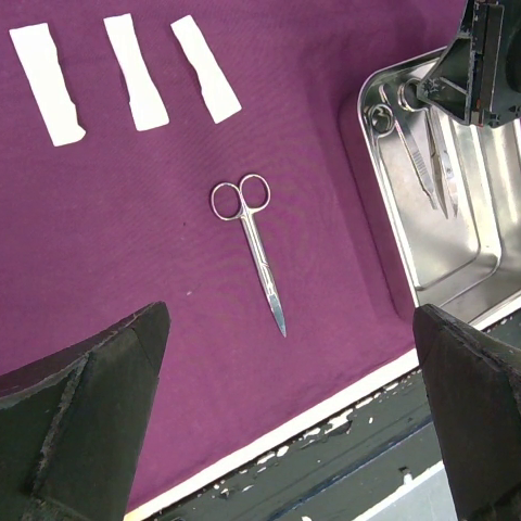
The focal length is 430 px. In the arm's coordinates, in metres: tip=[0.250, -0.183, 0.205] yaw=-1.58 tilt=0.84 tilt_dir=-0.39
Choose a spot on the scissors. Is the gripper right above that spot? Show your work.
Scissors: pixel (245, 212)
Where the gripper would land: (198, 262)
Error right in the image ≈ 0.038 m
Error up in the image ≈ 0.038 m
Image right, in the arm's axes = (cos(yaw), sin(yaw)) = (cos(-1.58), sin(-1.58)) = (-0.009, -1.000)
Image up, in the arm's axes = (-sin(yaw), cos(yaw)) = (1.000, -0.009)
Move = error right × image right + error up × image up = 0.038 × (-0.009, -1.000) + 0.038 × (1.000, -0.009) = (0.038, -0.038) m
New position = tip + move = (0.250, -0.183) + (0.038, -0.038) = (0.288, -0.221) m
Length of the move = √(0.038² + (-0.038)²) = 0.054 m
Lined up (within 0.02 m)? 0.054 ≥ 0.02, so no
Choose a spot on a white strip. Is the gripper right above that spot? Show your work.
White strip: pixel (34, 42)
Where the gripper would land: (198, 262)
Error right in the image ≈ -0.101 m
Error up in the image ≈ 0.143 m
Image right, in the arm's axes = (cos(yaw), sin(yaw)) = (cos(-1.58), sin(-1.58)) = (-0.009, -1.000)
Image up, in the arm's axes = (-sin(yaw), cos(yaw)) = (1.000, -0.009)
Move = error right × image right + error up × image up = -0.101 × (-0.009, -1.000) + 0.143 × (1.000, -0.009) = (0.144, 0.100) m
New position = tip + move = (0.250, -0.183) + (0.144, 0.100) = (0.394, -0.083) m
Length of the move = √(0.144² + 0.100²) = 0.175 m
Lined up (within 0.02 m)? 0.175 ≥ 0.02, so no
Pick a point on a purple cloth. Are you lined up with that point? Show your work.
Purple cloth: pixel (62, 239)
Where the gripper would land: (198, 262)
Error right in the image ≈ -0.092 m
Error up in the image ≈ 0.019 m
Image right, in the arm's axes = (cos(yaw), sin(yaw)) = (cos(-1.58), sin(-1.58)) = (-0.009, -1.000)
Image up, in the arm's axes = (-sin(yaw), cos(yaw)) = (1.000, -0.009)
Move = error right × image right + error up × image up = -0.092 × (-0.009, -1.000) + 0.019 × (1.000, -0.009) = (0.020, 0.092) m
New position = tip + move = (0.250, -0.183) + (0.020, 0.092) = (0.270, -0.091) m
Length of the move = √(0.020² + 0.092²) = 0.094 m
Lined up (within 0.02 m)? 0.094 ≥ 0.02, so no
